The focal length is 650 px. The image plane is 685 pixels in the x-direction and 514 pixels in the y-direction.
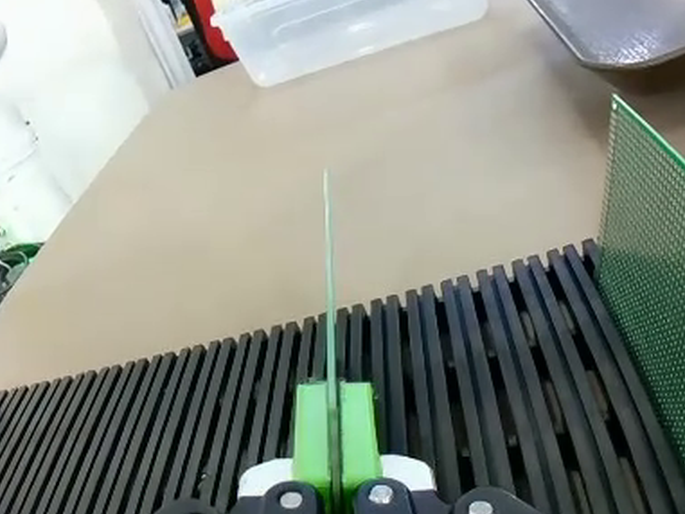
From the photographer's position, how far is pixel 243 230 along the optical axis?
1.427 ft

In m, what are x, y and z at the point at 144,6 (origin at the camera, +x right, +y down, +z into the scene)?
(-0.676, -0.859, 2.039)

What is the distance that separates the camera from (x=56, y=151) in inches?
78.37

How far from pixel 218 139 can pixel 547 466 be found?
53.3 cm

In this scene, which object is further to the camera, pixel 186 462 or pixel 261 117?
pixel 261 117

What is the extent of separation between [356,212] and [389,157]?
7.8 cm

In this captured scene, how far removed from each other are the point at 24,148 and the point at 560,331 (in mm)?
869

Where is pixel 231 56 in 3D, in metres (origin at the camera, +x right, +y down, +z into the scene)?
(-0.361, -0.651, 2.021)

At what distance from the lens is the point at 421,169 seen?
1.378 feet

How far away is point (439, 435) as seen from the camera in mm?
208

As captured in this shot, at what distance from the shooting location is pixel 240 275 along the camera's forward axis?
0.379 meters

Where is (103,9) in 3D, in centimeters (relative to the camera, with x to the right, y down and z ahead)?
(-72.4, -74.9, 177.8)

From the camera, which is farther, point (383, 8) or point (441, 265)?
point (383, 8)

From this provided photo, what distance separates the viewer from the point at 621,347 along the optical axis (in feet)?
0.688

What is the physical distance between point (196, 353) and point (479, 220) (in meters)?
0.162

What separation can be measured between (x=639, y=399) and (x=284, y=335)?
156 mm

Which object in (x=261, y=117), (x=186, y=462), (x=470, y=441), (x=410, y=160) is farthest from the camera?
(x=261, y=117)

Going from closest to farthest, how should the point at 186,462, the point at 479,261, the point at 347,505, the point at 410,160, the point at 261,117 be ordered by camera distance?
1. the point at 347,505
2. the point at 186,462
3. the point at 479,261
4. the point at 410,160
5. the point at 261,117

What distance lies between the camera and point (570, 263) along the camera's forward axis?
0.259m

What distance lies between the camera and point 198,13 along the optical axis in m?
2.002

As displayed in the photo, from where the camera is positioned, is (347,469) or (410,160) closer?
(347,469)

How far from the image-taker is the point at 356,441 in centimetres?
13.0

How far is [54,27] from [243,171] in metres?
1.631
